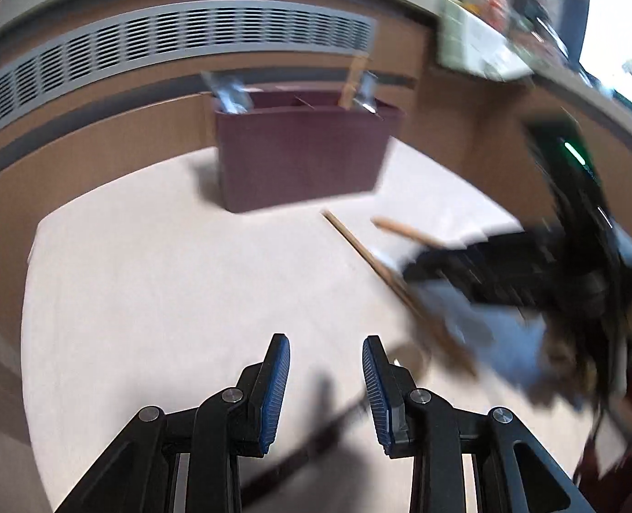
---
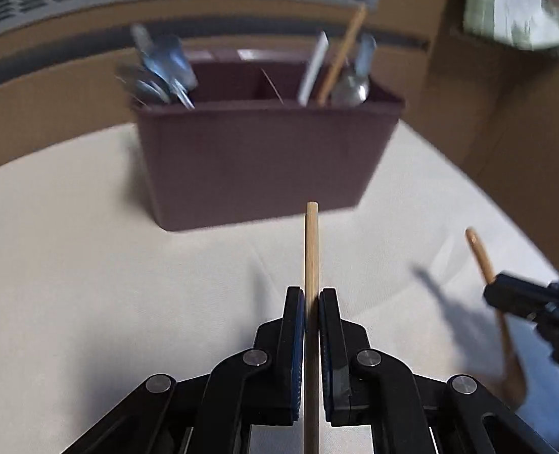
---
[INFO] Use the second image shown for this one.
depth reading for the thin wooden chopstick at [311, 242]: 0.14 m
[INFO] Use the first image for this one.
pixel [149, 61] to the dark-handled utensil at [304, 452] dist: 0.41 m
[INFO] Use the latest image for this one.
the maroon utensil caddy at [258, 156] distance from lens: 0.20 m
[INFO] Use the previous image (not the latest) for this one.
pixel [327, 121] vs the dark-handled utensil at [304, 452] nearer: The dark-handled utensil at [304, 452]
